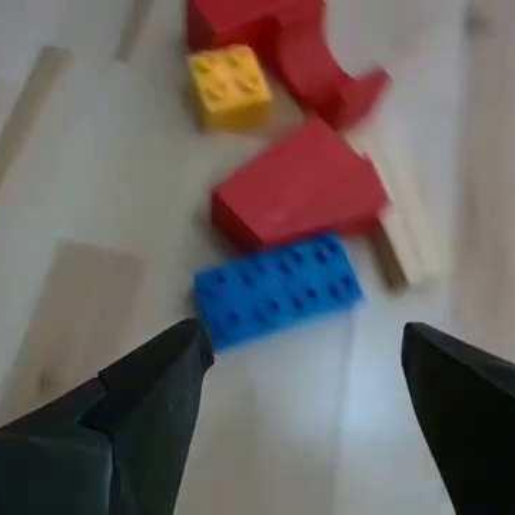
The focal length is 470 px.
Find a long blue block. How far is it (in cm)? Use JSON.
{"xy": [278, 291], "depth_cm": 18.5}
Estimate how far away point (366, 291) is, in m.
0.212
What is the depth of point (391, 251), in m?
0.213
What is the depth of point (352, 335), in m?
0.204
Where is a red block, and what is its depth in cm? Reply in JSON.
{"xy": [299, 189], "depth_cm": 19.3}
